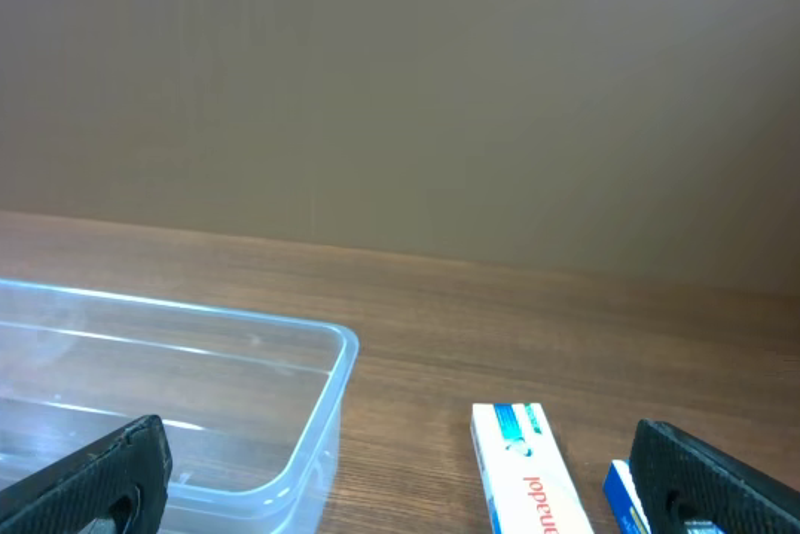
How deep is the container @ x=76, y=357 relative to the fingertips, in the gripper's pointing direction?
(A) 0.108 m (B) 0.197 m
(B) 0.197 m
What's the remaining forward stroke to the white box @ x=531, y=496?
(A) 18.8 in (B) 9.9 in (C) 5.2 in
(C) 5.2 in
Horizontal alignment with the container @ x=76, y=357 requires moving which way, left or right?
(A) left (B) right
(A) left
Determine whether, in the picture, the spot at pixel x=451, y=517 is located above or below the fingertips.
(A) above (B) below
(B) below
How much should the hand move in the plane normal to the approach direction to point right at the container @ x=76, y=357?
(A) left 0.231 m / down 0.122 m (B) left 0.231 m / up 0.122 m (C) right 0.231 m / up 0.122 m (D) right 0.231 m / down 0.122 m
(A) left 0.231 m / down 0.122 m
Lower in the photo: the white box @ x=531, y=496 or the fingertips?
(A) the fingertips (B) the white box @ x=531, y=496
(B) the white box @ x=531, y=496
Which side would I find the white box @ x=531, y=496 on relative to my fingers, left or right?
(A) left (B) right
(B) right
